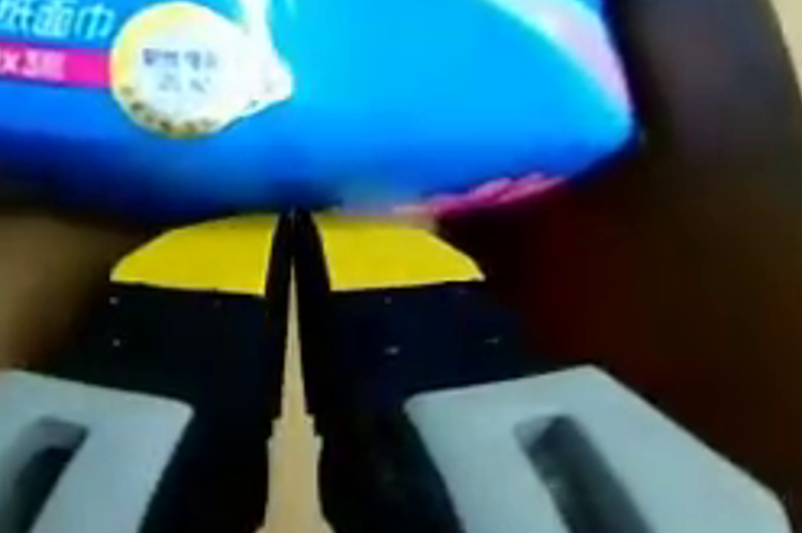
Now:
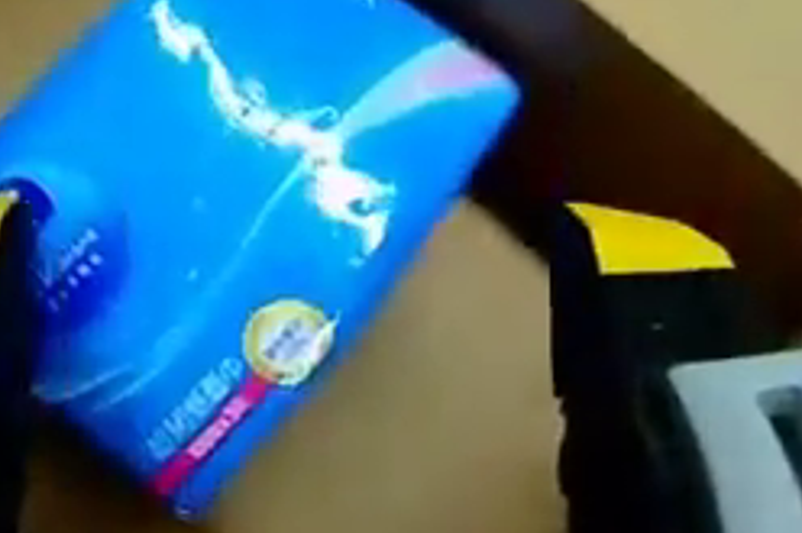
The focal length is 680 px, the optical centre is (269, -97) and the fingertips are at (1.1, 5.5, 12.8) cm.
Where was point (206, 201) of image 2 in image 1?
out of view
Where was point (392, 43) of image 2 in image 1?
out of view
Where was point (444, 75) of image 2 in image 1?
[578, 39]
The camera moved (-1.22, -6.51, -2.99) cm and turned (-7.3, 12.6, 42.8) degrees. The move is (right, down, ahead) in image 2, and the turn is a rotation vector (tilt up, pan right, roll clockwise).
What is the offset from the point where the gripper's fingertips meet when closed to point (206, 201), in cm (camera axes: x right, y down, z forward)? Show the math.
Same point in image 1: out of view, so can't triangulate
Depth ≈ 13.7 cm
Right of the camera ≈ -1.4 cm
Down from the camera ≈ 6.5 cm
From the fingertips = (right, down, depth) − fingertips = (-1.4, 6.5, 13.7) − (1.1, 5.5, 12.8) = (-2.5, 1.0, 0.9) cm
Between the fingers? maybe
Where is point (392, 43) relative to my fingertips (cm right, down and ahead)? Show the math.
Same point in image 1: out of view, so can't triangulate
Depth ≈ 15.8 cm
Right of the camera = (x − centre x) × depth / focal length = (392 − 269) × 15.8 / 680 = 2.9 cm
Down from the camera = (y − centre y) × depth / focal length = (43 − (-97)) × 15.8 / 680 = 3.3 cm
From the fingertips = (right, down, depth) − fingertips = (2.9, 3.3, 15.8) − (1.1, 5.5, 12.8) = (1.8, -2.2, 3.0) cm
Between the fingers? no
